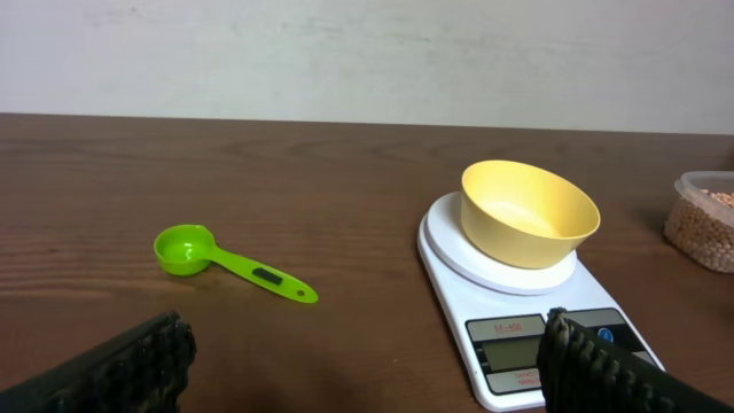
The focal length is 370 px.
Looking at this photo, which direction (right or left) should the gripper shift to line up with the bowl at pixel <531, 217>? right
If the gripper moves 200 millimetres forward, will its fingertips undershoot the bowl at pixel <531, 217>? yep
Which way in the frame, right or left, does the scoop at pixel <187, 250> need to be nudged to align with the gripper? right
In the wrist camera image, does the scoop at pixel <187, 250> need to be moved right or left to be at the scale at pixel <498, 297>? right
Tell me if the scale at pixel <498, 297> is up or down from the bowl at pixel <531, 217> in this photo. down
